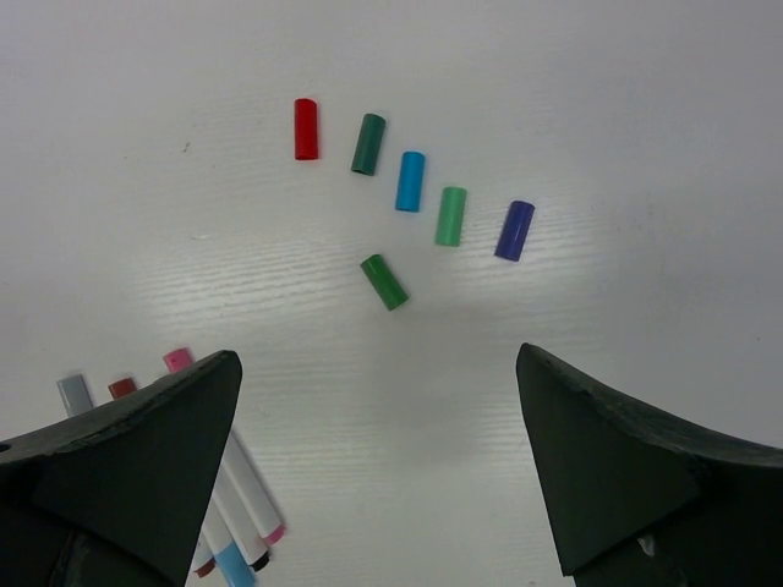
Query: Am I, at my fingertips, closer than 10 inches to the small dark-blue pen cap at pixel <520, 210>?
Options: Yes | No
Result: Yes
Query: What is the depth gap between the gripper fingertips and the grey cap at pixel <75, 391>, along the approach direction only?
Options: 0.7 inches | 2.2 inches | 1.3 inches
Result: 2.2 inches
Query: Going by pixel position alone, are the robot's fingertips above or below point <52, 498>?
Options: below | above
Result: above
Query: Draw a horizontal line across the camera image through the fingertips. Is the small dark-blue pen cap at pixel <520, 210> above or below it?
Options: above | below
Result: above
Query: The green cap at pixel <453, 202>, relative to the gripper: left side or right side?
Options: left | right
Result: right
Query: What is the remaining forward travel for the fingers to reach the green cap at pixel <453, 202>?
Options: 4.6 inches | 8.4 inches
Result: 4.6 inches
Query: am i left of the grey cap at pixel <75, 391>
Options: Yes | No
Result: No
